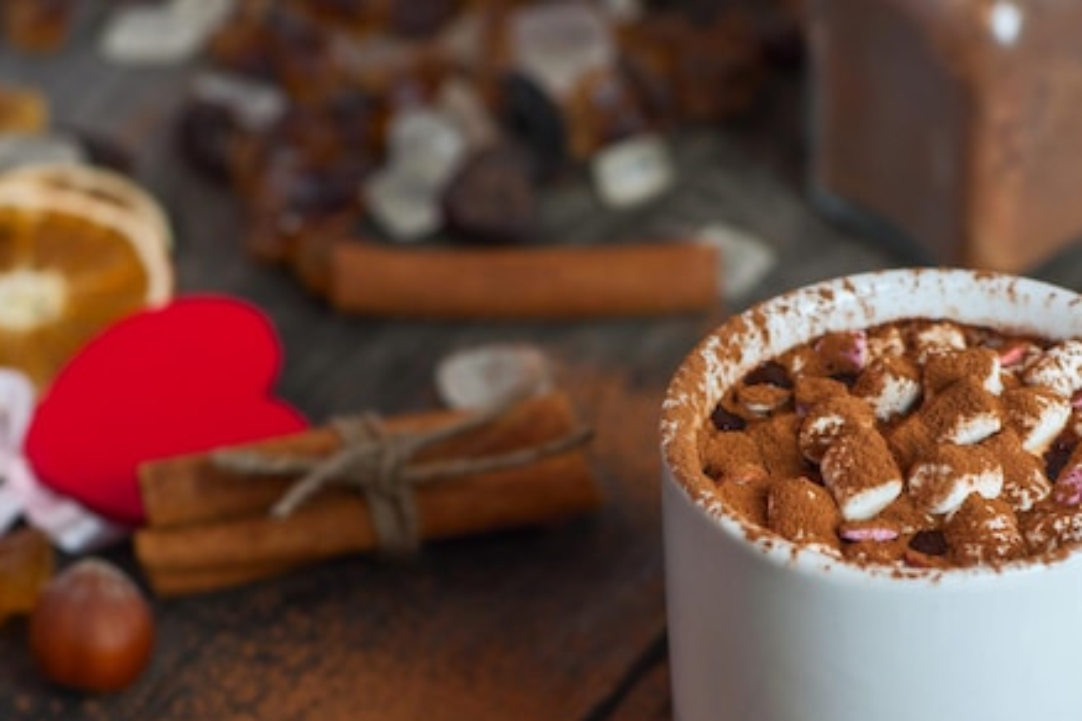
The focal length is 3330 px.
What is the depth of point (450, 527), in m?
0.62
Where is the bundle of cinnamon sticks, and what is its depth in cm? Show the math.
Position in the image: (337, 517)
Edge pixels: (134, 537), (584, 453)
Apparent size = √((584 − 134)² + (537 − 453)²) = 458 px
True size ≈ 8.4 cm
Depth = focal length × true size ÷ apparent size = 3330 × 8.4 ÷ 458 = 61.1 cm
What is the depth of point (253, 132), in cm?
71.2
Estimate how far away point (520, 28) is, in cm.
70.8
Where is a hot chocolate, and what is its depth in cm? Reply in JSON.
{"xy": [932, 443], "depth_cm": 51.0}
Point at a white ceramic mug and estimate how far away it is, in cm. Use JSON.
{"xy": [969, 695], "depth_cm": 49.6}
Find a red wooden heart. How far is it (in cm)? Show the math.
Position in the image: (156, 398)
Edge pixels: (33, 467), (275, 334)
Apparent size = √((275 − 33)² + (467 − 334)²) = 276 px
True size ≈ 5.2 cm
Depth = focal length × true size ÷ apparent size = 3330 × 5.2 ÷ 276 = 62.7 cm
